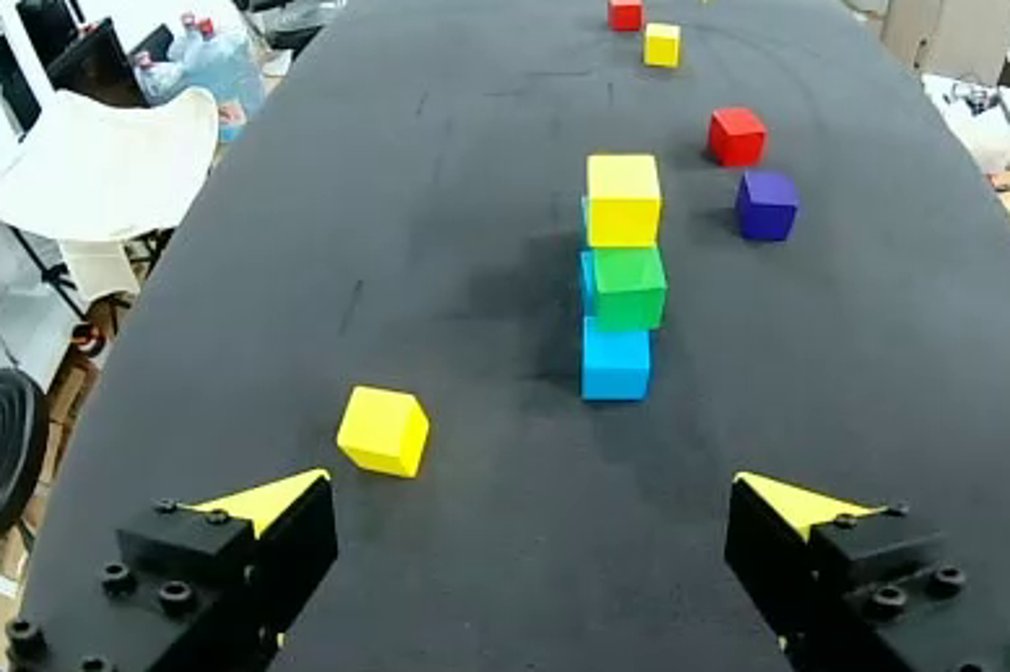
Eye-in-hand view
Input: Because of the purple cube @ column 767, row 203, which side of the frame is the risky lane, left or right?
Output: right
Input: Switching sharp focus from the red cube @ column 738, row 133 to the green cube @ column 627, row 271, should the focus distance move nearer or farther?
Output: nearer
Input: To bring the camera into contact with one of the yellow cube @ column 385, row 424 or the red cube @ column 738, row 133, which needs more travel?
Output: the red cube
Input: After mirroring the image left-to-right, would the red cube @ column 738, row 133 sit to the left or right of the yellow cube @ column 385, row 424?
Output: left
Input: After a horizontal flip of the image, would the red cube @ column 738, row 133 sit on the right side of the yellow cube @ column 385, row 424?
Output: no
